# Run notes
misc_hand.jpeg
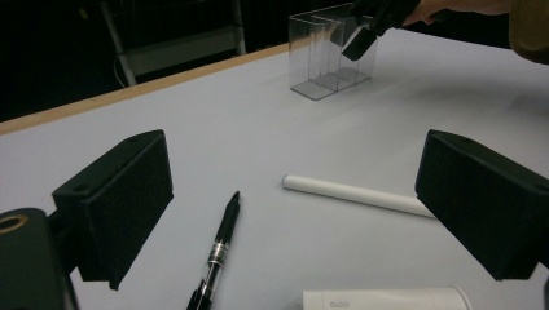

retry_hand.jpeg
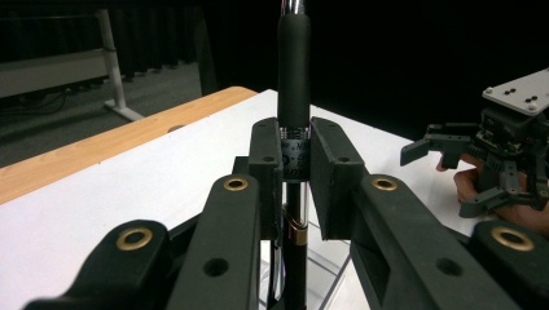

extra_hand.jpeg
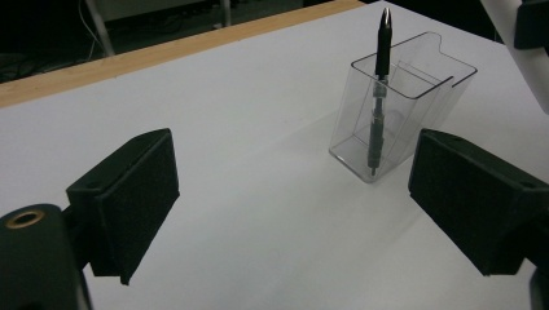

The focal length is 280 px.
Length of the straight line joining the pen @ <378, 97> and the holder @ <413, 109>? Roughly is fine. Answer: distance from the pen @ <378, 97> to the holder @ <413, 109> is roughly 3 centimeters
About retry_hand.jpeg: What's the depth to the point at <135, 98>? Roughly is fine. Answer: The point at <135, 98> lies at roughly 195 centimeters from the camera.
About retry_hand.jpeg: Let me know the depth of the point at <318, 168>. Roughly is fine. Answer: The distance between the lens and the point at <318, 168> is 9 centimeters.
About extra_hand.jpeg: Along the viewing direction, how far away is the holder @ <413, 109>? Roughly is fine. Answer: The photo places the holder @ <413, 109> at a depth of 21 centimeters.
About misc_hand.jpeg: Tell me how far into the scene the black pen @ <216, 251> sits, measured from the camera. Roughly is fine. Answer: In camera coordinates, the black pen @ <216, 251> has a depth of 20 centimeters.
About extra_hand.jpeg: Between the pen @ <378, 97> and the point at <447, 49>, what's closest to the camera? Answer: Of the pen @ <378, 97> and the point at <447, 49>, the camera is closer to the pen @ <378, 97>.
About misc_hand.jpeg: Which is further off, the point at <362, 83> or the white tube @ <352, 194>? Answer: Of the point at <362, 83> and the white tube @ <352, 194>, the one sitting further away is the point at <362, 83>.
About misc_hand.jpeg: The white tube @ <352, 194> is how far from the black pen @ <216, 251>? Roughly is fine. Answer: The black pen @ <216, 251> and the white tube @ <352, 194> are 12 centimeters apart.
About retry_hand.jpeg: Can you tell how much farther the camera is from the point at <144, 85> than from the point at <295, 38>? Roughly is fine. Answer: The point at <144, 85> is farther from the camera than the point at <295, 38> by 205 centimeters.
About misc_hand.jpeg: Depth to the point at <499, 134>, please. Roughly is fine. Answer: The camera is separated from the point at <499, 134> by 31 centimeters.
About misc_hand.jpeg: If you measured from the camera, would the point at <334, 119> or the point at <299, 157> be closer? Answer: Of the point at <334, 119> and the point at <299, 157>, nearest the camera position is the point at <299, 157>.
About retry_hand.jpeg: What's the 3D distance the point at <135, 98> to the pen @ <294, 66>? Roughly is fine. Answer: Taking depth into account, the point at <135, 98> and the pen @ <294, 66> are 213 centimeters apart.
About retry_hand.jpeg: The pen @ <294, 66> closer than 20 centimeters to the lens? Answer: Yes
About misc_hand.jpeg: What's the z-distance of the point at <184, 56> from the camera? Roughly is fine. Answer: The point at <184, 56> appears at a camera distance of 182 centimeters.
